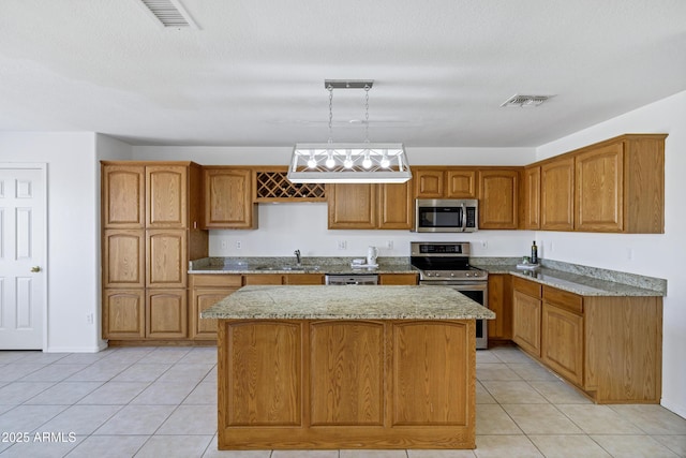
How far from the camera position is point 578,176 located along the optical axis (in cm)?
370

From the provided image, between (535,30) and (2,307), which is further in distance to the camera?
(2,307)

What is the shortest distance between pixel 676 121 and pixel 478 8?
2309 millimetres

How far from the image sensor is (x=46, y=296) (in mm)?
4434

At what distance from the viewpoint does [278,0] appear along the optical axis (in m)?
1.81

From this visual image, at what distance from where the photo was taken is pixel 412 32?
2.09 meters

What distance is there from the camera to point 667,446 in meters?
2.60

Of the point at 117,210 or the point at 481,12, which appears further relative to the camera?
the point at 117,210

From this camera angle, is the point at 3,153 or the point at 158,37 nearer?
the point at 158,37

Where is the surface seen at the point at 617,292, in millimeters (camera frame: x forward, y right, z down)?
(3166, 2218, 510)

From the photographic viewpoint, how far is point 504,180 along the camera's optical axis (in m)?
4.96

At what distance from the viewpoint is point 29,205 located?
4.46m

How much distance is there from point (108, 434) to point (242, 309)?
1389mm

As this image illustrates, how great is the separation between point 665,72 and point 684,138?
697mm

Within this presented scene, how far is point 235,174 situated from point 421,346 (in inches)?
132

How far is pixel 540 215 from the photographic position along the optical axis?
448cm

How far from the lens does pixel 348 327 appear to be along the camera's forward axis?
2.55 metres

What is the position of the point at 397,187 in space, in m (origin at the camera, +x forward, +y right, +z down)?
(4.96, 0.68, -0.53)

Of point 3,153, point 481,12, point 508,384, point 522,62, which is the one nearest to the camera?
point 481,12

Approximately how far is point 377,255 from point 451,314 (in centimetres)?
286

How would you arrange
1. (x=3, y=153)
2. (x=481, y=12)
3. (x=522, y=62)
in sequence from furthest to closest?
1. (x=3, y=153)
2. (x=522, y=62)
3. (x=481, y=12)

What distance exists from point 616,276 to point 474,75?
2417mm

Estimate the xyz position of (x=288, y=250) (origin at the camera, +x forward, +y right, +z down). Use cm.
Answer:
(528, -73, 29)
